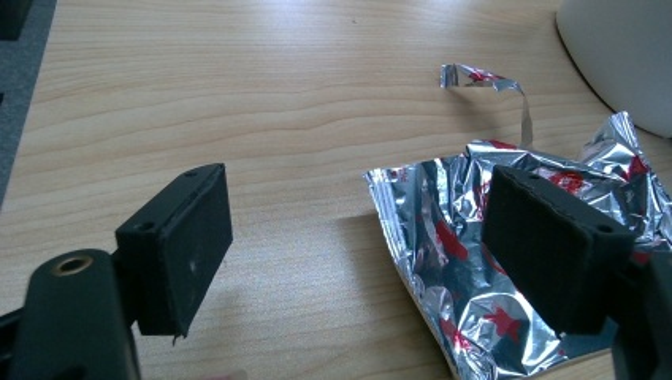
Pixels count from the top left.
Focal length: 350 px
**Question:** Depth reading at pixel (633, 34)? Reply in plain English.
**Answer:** In this image, the depth of pixel (633, 34) is roughly 227 mm.

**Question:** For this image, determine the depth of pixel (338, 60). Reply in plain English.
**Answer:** The estimated depth of pixel (338, 60) from the camera is 219 mm.

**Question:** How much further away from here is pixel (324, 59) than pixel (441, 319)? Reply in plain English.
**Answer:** With pixel (441, 319) set to zero depth, pixel (324, 59) sits at 83 mm.

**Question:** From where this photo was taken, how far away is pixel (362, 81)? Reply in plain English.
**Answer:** The camera is separated from pixel (362, 81) by 213 mm.

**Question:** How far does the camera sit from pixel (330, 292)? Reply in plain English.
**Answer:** Judging by eye, pixel (330, 292) is 139 mm from the camera.

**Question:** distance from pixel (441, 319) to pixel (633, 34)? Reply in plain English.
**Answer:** Going straight from pixel (441, 319) to pixel (633, 34) covers 238 mm.

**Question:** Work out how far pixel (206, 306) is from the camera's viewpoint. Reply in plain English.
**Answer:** Seen from the camera, pixel (206, 306) lies at a depth of 127 mm.

